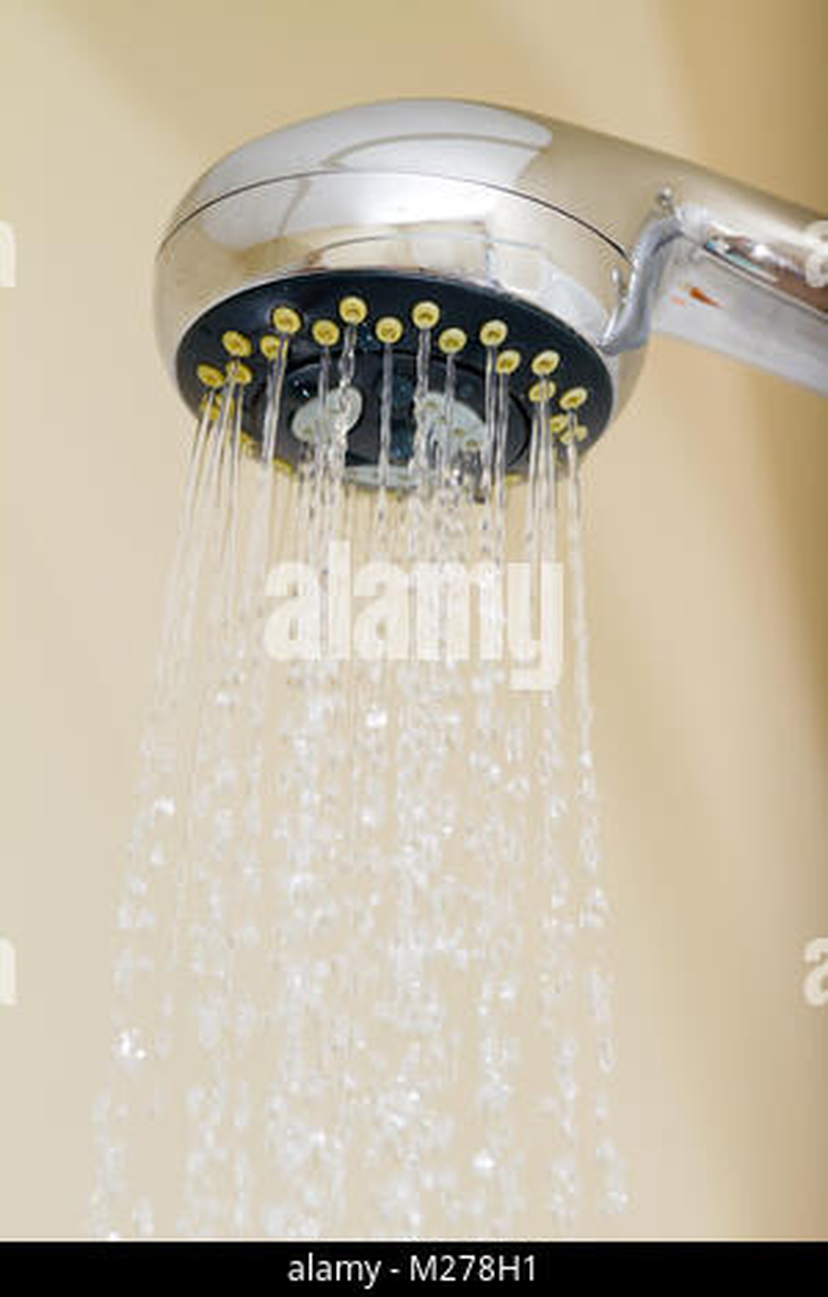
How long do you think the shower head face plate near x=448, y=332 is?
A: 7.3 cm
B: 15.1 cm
A
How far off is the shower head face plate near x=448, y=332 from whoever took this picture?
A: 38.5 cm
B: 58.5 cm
A
